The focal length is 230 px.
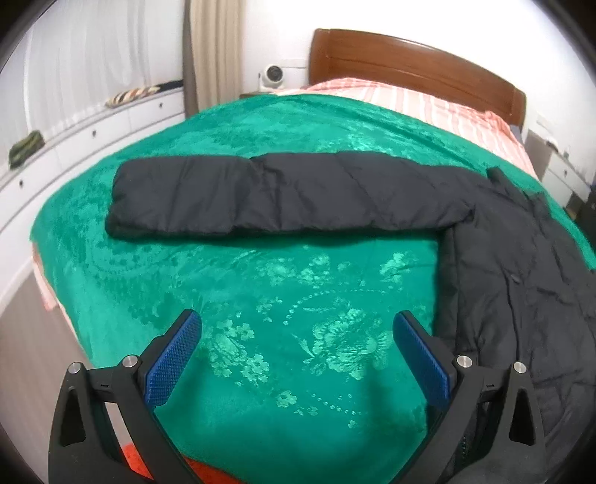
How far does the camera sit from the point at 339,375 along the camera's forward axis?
0.134 meters

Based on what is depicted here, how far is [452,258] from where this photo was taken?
185 mm

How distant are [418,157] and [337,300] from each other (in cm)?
43.2

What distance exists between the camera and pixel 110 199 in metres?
0.247

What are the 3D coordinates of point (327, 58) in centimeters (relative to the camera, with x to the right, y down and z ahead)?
(25.1, -153.0, 140.5)

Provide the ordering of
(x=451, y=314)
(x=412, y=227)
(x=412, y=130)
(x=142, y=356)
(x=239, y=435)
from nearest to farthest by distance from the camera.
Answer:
(x=142, y=356) → (x=239, y=435) → (x=451, y=314) → (x=412, y=227) → (x=412, y=130)

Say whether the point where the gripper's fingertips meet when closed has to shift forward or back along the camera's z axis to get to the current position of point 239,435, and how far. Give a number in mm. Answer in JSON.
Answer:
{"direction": "back", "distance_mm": 30}

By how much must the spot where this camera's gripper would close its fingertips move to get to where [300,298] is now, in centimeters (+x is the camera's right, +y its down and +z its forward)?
(0.3, 0.5, 4.4)

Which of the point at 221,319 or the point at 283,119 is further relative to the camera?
the point at 283,119

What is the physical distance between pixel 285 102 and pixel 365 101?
0.663 meters

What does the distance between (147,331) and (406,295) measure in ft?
0.698

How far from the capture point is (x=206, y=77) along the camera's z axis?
1462 mm

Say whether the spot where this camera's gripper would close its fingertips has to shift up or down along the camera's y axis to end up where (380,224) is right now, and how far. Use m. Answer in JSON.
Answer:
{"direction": "up", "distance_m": 0.056}

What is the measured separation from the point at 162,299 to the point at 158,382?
11.6 centimetres

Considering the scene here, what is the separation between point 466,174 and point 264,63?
220.1 cm

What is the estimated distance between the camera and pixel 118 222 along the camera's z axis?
18.7 centimetres

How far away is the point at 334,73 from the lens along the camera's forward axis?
1463 millimetres

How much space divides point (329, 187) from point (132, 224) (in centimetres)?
20.9

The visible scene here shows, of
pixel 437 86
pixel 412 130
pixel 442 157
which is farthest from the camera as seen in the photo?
pixel 437 86

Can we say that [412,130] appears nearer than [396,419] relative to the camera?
No

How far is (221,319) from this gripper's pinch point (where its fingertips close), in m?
0.063

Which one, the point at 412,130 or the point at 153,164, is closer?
the point at 153,164

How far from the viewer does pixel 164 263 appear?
0.606 feet

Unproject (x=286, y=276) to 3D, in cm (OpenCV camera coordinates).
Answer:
(-0.9, 2.4, 18.9)

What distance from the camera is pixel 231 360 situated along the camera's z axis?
5.36 inches

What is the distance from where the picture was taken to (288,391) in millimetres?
125

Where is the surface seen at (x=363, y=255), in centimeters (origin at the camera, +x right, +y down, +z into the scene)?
(6.1, 0.8, 21.0)
